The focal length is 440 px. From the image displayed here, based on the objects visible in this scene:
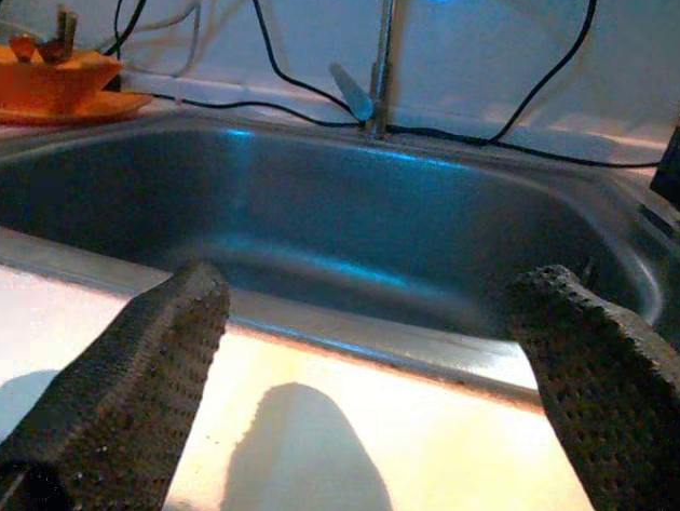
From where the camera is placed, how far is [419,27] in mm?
517

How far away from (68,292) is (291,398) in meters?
0.106

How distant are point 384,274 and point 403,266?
26mm

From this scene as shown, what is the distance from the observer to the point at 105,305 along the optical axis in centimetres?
16.8

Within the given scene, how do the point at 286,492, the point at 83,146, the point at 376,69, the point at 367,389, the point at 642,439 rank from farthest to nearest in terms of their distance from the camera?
the point at 376,69 > the point at 83,146 > the point at 367,389 > the point at 286,492 > the point at 642,439

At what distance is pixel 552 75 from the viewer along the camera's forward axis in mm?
492

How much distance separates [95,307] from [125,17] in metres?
0.590

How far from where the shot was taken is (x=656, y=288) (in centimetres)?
23.2

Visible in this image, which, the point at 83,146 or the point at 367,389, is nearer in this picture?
the point at 367,389

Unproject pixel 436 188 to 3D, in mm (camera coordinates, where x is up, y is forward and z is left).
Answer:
(76, 490, -109)

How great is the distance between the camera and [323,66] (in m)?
0.552

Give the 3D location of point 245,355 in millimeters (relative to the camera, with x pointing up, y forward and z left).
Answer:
(-34, 149, 32)

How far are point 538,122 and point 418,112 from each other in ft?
0.479

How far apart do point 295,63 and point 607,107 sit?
1.246ft

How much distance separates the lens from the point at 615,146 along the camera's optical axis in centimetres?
50.4

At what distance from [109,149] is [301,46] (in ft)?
0.879

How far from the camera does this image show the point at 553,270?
0.092 m

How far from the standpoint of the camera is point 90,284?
0.584 feet

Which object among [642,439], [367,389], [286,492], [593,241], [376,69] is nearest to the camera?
[642,439]

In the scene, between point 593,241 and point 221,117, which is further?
point 221,117

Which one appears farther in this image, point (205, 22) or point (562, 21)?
point (205, 22)

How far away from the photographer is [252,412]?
0.128 meters

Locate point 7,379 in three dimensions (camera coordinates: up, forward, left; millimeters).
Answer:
(-38, 132, 101)
